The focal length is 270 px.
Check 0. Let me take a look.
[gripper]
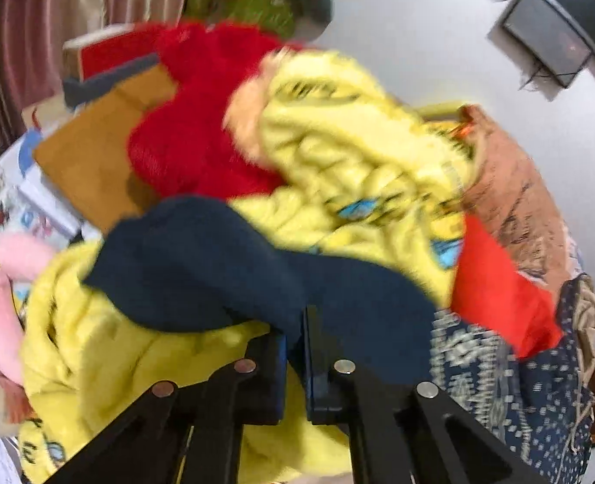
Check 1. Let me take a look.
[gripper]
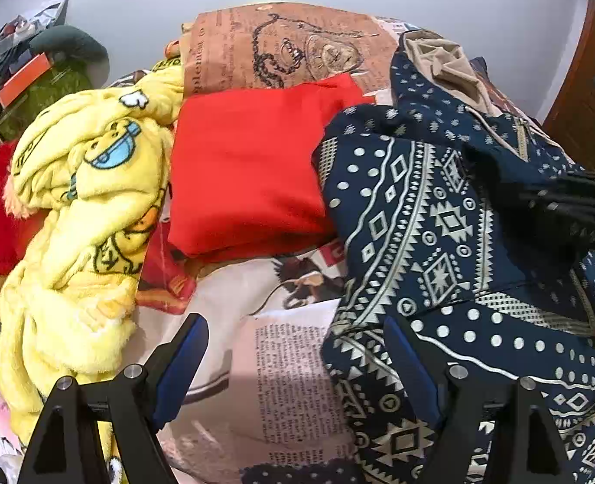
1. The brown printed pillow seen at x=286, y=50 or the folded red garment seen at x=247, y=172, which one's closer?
The folded red garment.
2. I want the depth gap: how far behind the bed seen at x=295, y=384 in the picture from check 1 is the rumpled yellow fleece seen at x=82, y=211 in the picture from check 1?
1.8 in.
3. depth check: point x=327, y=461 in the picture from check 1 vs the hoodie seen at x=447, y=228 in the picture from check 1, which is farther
The hoodie seen at x=447, y=228 in the picture from check 1.
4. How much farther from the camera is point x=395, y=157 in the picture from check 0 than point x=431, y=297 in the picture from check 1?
2.8 in.
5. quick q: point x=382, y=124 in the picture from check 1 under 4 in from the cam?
No.
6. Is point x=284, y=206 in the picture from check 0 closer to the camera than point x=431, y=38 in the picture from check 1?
Yes.
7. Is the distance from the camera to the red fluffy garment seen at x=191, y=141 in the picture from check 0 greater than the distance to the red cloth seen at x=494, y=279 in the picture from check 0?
No.
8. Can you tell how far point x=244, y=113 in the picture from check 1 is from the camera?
10.5 in.
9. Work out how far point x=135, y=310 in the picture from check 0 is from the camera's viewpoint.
4.8 in.
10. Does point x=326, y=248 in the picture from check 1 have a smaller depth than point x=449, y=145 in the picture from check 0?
Yes.
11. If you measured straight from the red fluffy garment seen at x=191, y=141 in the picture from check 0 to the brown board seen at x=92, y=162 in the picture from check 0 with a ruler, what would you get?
6.1 in.
